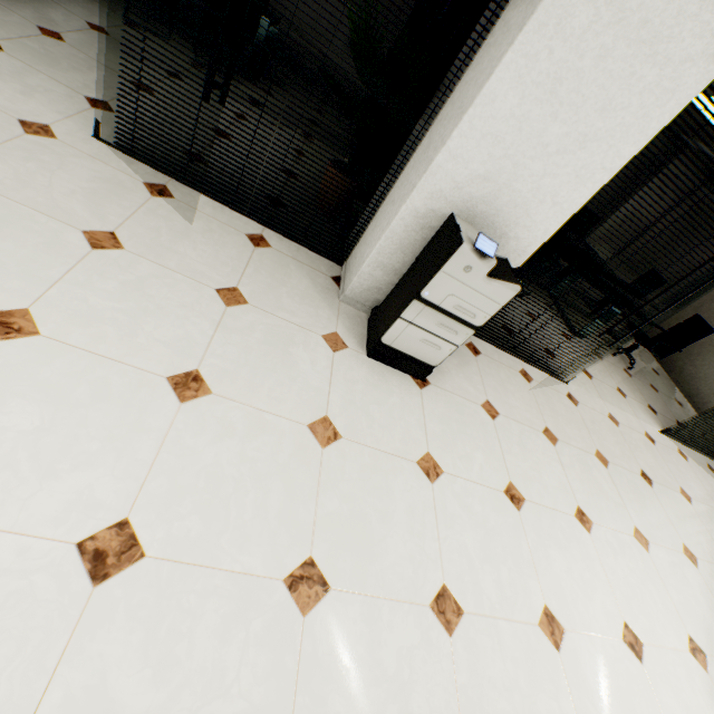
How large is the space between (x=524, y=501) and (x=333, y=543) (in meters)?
1.59

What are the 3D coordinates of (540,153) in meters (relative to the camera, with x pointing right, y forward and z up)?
(1.08, 2.11, 1.20)

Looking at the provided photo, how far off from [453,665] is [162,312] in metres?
2.24

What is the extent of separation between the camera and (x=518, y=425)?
3.13m

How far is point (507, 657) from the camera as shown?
1.76 meters

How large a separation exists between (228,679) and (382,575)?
2.43ft

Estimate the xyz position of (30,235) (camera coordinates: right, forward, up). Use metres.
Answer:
(-1.67, 1.83, 0.62)

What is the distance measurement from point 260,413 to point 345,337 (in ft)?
3.19

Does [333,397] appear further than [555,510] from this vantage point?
No

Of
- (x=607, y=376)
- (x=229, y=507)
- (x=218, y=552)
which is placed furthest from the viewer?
(x=607, y=376)

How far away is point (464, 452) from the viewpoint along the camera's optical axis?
254 cm

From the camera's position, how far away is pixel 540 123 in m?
2.00

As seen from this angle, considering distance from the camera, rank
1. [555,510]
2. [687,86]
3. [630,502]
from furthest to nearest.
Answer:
[630,502], [555,510], [687,86]

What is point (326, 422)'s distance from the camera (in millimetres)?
2072

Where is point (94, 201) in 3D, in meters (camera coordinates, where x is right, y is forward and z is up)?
(-1.62, 2.20, 0.96)

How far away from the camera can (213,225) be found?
8.70ft

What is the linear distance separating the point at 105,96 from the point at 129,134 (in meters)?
0.80

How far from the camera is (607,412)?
439 cm

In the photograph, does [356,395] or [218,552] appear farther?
[356,395]

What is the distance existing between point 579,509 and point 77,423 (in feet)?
11.0

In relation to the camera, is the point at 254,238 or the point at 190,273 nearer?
the point at 190,273

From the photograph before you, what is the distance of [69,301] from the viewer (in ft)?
5.65

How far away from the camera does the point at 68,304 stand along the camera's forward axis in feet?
5.62
